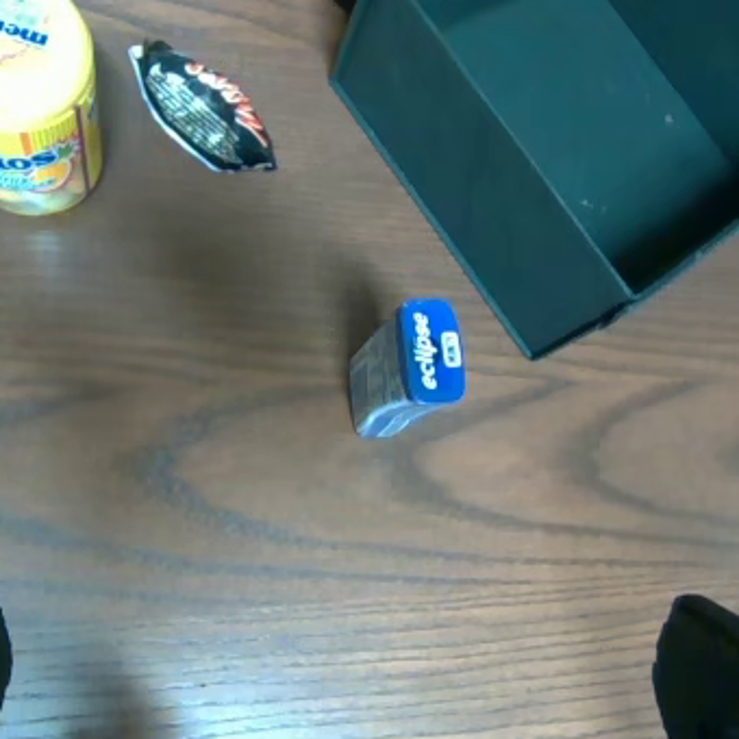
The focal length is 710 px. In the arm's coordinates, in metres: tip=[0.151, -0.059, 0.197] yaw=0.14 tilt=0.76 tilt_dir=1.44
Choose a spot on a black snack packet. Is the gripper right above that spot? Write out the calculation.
Black snack packet: pixel (198, 105)
Where the gripper would land: (193, 593)
Offset right in the image ≈ -0.013 m
Offset up in the image ≈ 0.217 m
Image right, in the arm's axes = (cos(yaw), sin(yaw)) = (cos(0.14), sin(0.14)) = (0.990, 0.140)
Image up, in the arm's axes = (-sin(yaw), cos(yaw)) = (-0.140, 0.990)
Move = offset right × image right + offset up × image up = -0.013 × (0.990, 0.140) + 0.217 × (-0.140, 0.990) = (-0.043, 0.213) m
Target = tip + move = (0.151, -0.059) + (-0.043, 0.213) = (0.108, 0.154) m
Distance to move = √((-0.043)² + 0.213²) = 0.217 m
Lined up (within 0.02 m)? 0.217 ≥ 0.02, so no
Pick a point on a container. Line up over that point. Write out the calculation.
Container: pixel (1, 42)
Where the gripper would land: (193, 593)
Offset right in the image ≈ -0.081 m
Offset up in the image ≈ 0.174 m
Image right, in the arm's axes = (cos(yaw), sin(yaw)) = (cos(0.14), sin(0.14)) = (0.990, 0.140)
Image up, in the arm's axes = (-sin(yaw), cos(yaw)) = (-0.140, 0.990)
Move = offset right × image right + offset up × image up = -0.081 × (0.990, 0.140) + 0.174 × (-0.140, 0.990) = (-0.105, 0.161) m
Target = tip + move = (0.151, -0.059) + (-0.105, 0.161) = (0.046, 0.102) m
Distance to move = √((-0.105)² + 0.161²) = 0.192 m
Lined up before moving (within 0.02 m)? 0.192 ≥ 0.02, so no
